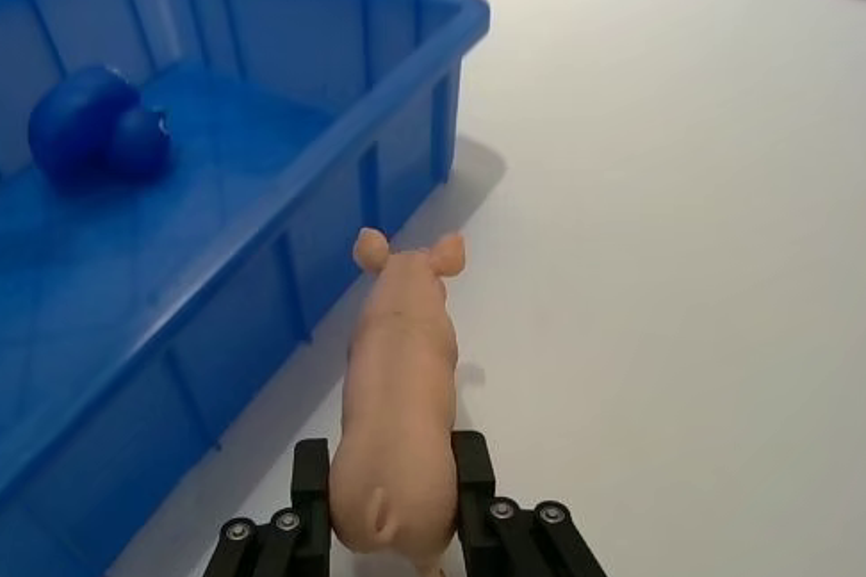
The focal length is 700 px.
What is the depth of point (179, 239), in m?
0.28
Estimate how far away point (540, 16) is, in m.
0.38
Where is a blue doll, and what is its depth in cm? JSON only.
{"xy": [97, 127], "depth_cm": 28.1}
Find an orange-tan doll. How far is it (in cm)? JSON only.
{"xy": [400, 373], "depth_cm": 16.9}
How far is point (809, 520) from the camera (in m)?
0.19
